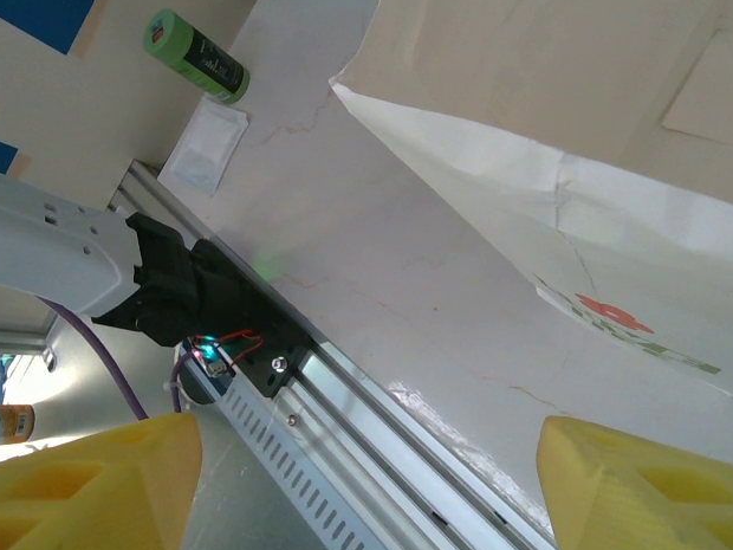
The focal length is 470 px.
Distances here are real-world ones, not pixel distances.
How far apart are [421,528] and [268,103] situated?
0.443 meters

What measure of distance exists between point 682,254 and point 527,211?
1.08 inches

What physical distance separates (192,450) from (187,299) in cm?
29.2

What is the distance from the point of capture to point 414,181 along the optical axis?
398 millimetres

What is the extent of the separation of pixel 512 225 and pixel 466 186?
0.016m

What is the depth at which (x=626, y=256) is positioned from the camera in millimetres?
84

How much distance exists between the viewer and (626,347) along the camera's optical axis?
292 mm

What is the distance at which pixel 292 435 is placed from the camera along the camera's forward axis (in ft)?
1.339

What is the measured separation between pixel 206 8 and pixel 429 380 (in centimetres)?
55.2

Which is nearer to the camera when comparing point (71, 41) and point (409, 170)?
point (409, 170)

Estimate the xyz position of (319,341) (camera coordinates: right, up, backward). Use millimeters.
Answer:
(-42, -59, -415)

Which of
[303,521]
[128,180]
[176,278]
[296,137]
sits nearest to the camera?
[176,278]

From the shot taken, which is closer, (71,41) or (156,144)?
(71,41)

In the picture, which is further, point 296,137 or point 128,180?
point 128,180

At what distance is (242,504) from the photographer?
1.379 feet

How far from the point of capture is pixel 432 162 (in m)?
0.098

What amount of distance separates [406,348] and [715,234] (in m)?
0.313

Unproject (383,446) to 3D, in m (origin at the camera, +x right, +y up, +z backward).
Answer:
(0.013, -0.133, -0.362)

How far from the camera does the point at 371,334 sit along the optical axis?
0.388 metres

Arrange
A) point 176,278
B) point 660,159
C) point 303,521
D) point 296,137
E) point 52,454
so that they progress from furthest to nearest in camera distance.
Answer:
1. point 296,137
2. point 303,521
3. point 176,278
4. point 660,159
5. point 52,454

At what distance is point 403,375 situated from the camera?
1.201 feet

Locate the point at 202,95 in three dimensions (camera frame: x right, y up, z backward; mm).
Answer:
(-228, 250, -640)

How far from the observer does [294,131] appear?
486mm
